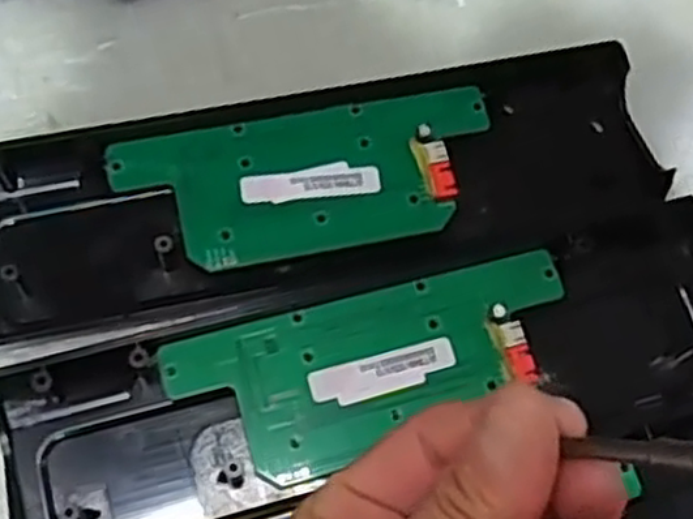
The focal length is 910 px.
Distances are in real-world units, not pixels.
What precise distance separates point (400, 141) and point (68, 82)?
0.127 meters

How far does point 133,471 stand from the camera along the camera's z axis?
0.290 m

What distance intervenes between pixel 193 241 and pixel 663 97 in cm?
19.0

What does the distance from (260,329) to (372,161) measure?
7.4cm

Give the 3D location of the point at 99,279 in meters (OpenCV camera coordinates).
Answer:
(-0.086, 0.007, 0.312)

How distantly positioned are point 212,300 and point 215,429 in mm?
45

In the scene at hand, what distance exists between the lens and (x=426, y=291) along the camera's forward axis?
312 mm

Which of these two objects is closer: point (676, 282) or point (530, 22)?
point (676, 282)

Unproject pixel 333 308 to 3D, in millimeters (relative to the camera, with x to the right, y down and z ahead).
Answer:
(-4, 17, 308)

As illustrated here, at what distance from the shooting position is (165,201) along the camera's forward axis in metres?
0.319

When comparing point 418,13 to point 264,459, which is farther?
point 418,13

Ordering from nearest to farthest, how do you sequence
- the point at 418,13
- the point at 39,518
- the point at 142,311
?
the point at 39,518 < the point at 142,311 < the point at 418,13

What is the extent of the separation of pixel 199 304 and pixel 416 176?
90 mm

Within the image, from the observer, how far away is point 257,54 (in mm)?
348

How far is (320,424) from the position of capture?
0.294m

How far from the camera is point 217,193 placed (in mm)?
318

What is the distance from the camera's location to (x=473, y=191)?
334 mm

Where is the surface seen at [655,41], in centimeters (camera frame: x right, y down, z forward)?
(12.3, -8.7, 36.6)

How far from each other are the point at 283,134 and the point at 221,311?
0.069 metres

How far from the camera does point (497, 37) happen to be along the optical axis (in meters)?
0.359

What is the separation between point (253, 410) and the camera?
0.294 metres

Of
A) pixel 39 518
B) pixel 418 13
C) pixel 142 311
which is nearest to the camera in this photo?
pixel 39 518

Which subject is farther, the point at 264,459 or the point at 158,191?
the point at 158,191
